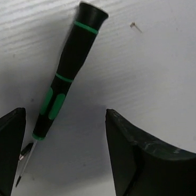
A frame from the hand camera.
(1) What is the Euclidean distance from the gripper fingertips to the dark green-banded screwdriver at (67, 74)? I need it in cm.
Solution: About 3.0 centimeters
